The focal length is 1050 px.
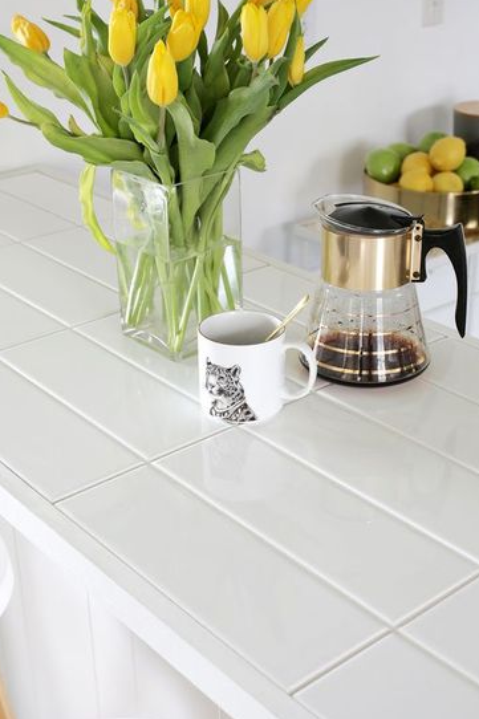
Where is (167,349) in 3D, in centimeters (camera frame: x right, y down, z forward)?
(-8, -1, 121)

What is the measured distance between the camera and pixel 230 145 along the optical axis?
1.13 metres

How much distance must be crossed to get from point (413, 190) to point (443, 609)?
1660mm

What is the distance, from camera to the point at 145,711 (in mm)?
1202

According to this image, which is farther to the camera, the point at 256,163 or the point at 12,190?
the point at 12,190

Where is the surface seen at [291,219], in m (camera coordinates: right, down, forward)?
(0.12, -0.33, 2.48)

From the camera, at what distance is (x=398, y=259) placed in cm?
107

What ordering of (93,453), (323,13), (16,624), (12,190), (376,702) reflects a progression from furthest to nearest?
(323,13) → (12,190) → (16,624) → (93,453) → (376,702)

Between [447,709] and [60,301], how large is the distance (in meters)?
0.82

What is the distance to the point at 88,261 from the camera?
1.51 m

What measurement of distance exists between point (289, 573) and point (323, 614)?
57 millimetres

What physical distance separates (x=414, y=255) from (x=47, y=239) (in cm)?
71

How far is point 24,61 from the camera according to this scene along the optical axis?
3.55ft

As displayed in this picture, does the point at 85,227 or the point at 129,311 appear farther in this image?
the point at 85,227

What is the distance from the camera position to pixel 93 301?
138cm

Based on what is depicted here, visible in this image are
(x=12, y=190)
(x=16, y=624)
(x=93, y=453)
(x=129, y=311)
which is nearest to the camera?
(x=93, y=453)

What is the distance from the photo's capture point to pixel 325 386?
45.2 inches

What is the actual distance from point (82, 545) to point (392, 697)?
0.29m

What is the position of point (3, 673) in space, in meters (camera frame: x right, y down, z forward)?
(-0.37, 0.49, 1.63)

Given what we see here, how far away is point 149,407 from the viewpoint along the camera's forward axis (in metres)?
1.11

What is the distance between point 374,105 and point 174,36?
160 centimetres

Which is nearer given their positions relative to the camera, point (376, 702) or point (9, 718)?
point (376, 702)

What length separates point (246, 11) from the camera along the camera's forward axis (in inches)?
39.7
